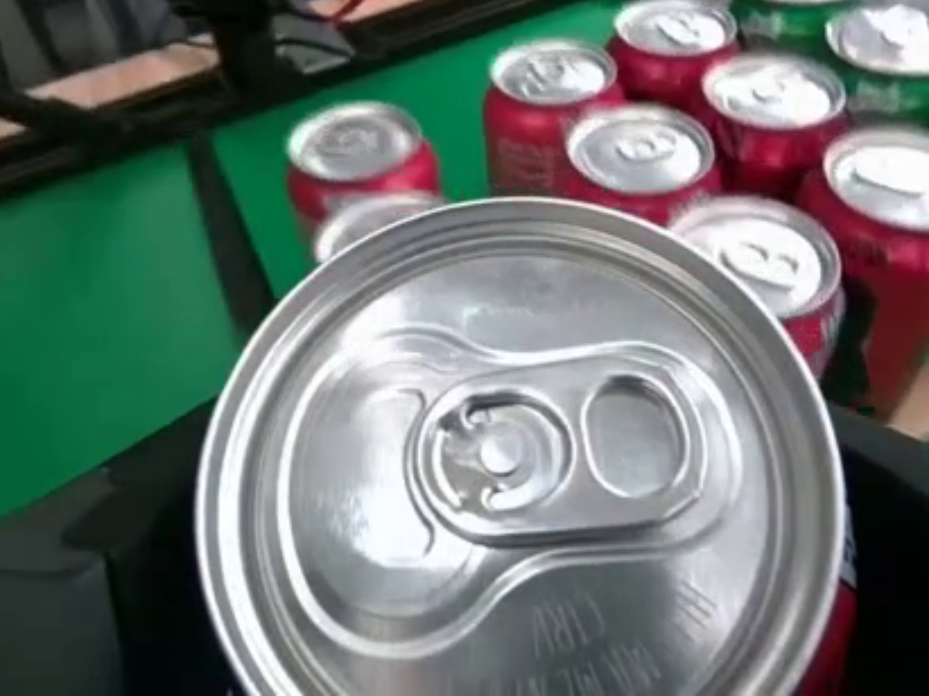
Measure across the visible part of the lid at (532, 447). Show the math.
True size ~ 5.9 cm
Endpoints: (204, 447), (835, 447)
Apparent size = 835 - 204 = 631 px
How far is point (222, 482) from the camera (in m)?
0.06
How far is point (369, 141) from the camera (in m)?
0.30
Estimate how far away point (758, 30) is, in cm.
34.6
